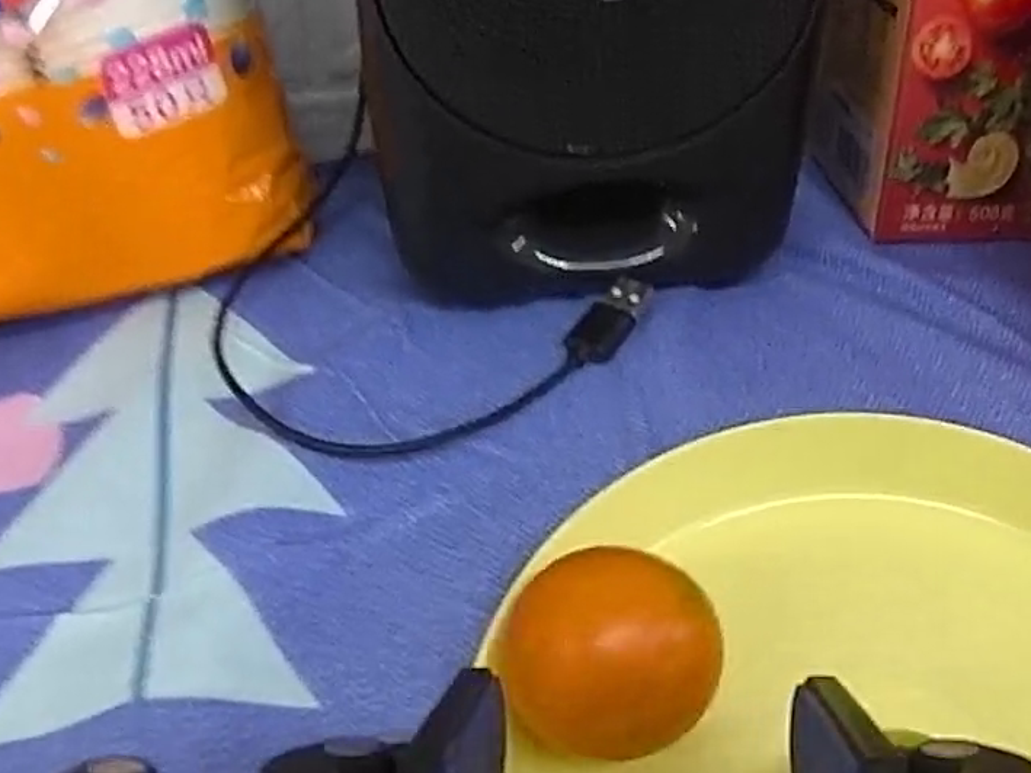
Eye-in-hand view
The width of the orange @ (607, 660) is 4.3 centimetres.
Between the yellow plate and the orange @ (607, 660), the one more in the foreground is the orange.
